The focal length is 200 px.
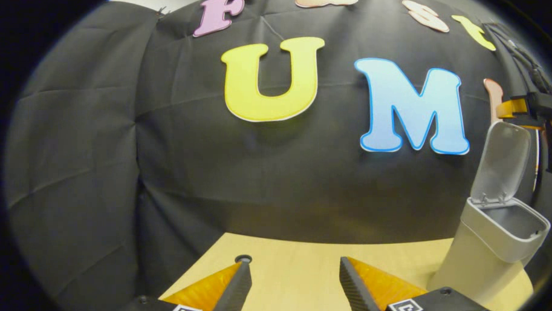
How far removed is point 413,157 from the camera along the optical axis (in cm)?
46.8

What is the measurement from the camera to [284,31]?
53.0cm

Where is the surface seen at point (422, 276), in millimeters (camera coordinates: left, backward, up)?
(-410, -315, -371)

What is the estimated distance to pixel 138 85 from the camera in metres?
0.73

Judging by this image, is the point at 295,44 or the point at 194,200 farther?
the point at 194,200

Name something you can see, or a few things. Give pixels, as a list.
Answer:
- grey desktop bin [499,245]

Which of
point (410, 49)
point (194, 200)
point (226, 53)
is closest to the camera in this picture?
point (410, 49)

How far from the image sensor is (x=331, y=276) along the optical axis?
0.42 metres

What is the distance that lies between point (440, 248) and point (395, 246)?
19.1 centimetres

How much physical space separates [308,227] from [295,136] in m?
0.33

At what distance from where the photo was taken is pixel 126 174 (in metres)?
0.69

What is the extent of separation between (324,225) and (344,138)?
0.32 metres

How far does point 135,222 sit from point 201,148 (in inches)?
21.93

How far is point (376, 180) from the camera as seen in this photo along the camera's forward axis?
0.51m

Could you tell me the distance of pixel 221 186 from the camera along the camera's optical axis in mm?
643

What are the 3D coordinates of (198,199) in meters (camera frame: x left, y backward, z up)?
(0.299, -0.680, -0.182)

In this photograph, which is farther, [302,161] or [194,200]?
[194,200]

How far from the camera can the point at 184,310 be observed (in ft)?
0.18
